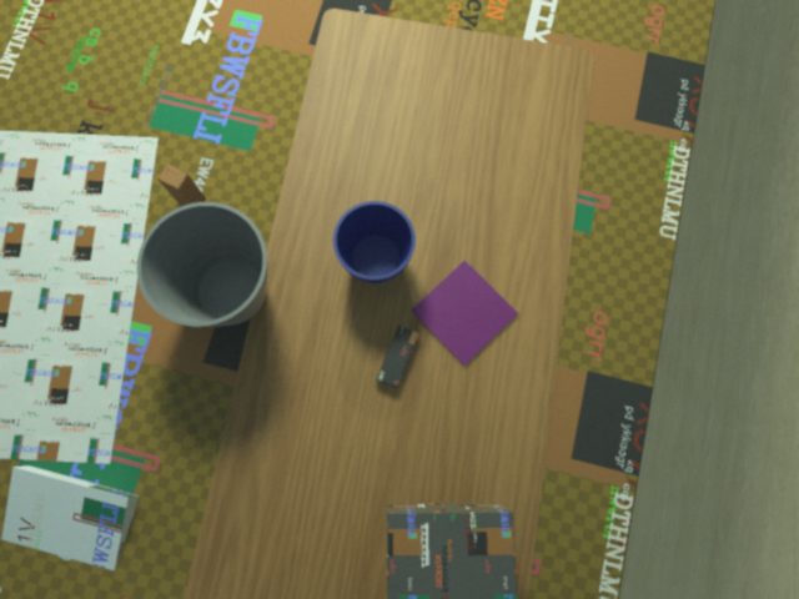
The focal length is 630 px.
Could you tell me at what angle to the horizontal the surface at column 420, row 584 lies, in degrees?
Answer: 0°.
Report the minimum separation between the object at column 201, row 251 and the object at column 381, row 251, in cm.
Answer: 5.3 cm.
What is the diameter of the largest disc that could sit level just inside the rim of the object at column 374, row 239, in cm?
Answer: 6.1 cm.
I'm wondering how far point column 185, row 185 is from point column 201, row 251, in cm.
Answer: 5.7 cm.
